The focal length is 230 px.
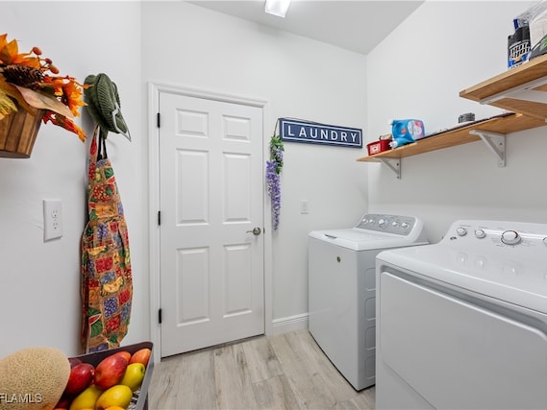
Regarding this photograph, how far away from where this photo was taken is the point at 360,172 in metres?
2.33

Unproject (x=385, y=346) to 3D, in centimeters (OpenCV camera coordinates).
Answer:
(54, 67, 109)

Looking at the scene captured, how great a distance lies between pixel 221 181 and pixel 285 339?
1.44 metres

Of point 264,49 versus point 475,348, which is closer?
point 475,348

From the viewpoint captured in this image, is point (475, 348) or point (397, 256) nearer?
point (475, 348)

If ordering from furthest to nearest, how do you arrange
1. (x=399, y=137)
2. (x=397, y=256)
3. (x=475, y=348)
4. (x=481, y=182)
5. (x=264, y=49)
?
1. (x=264, y=49)
2. (x=399, y=137)
3. (x=481, y=182)
4. (x=397, y=256)
5. (x=475, y=348)

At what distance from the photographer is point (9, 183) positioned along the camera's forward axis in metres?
0.59

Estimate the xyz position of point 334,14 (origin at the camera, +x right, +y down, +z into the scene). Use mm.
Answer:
(499, -1554, 1886)

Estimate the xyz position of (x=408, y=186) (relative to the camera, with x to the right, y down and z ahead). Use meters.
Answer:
(1.13, -0.15, 1.90)

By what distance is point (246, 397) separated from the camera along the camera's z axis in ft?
4.67

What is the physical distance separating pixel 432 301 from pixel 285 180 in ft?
4.74

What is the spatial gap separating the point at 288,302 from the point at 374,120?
1935mm

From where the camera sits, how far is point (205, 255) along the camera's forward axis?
1887 millimetres

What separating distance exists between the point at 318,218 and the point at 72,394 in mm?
1893

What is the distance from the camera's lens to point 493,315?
0.68 m

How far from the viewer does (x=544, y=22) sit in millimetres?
777

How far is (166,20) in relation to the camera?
1797 millimetres

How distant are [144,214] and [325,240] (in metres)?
1.34

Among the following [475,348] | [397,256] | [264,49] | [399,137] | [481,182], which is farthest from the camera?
[264,49]

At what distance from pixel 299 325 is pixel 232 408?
2.98 ft

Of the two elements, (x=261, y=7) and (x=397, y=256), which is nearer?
(x=397, y=256)

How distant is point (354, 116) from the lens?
2326 mm

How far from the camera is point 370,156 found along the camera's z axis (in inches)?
74.3
